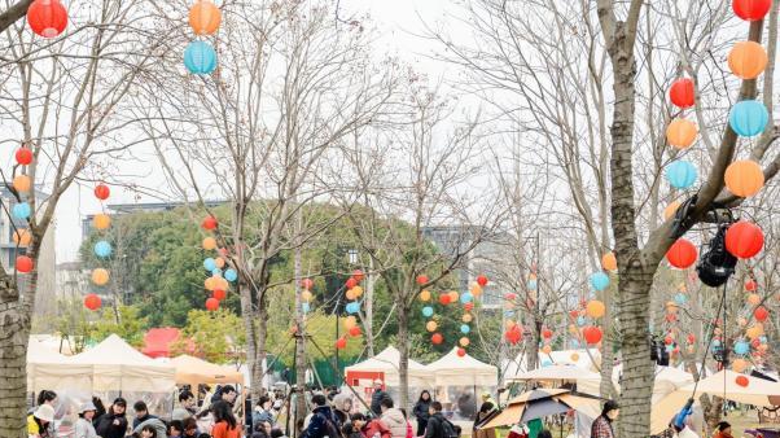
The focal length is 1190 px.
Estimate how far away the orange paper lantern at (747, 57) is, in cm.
828.9
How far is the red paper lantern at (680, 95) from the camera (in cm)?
1147.7
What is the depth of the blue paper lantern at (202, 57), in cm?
1071.9
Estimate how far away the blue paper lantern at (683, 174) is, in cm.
1236.7
